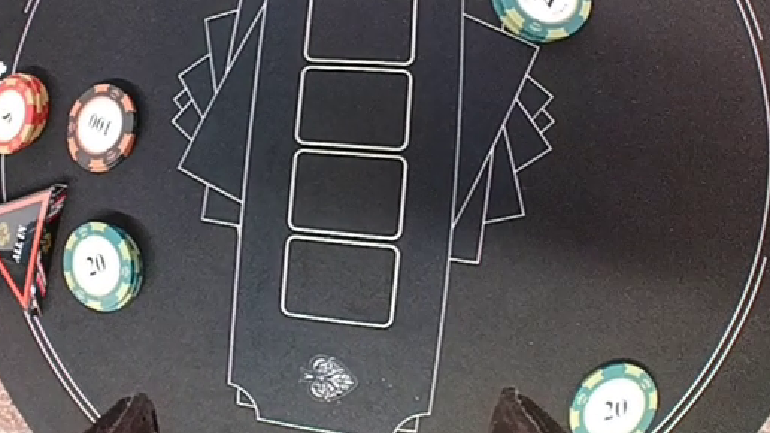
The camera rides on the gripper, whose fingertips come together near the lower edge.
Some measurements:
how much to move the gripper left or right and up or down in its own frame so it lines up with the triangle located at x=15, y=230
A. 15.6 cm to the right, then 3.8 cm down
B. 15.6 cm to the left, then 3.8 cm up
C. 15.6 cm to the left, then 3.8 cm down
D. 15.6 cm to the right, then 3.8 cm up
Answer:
C
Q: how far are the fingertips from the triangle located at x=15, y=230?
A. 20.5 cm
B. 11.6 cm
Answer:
A
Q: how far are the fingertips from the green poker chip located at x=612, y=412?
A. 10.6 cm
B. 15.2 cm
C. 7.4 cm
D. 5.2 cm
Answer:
B
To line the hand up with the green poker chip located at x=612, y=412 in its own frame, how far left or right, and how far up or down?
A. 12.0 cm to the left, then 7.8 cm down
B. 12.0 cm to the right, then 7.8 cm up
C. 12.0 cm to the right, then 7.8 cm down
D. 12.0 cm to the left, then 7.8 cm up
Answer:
C
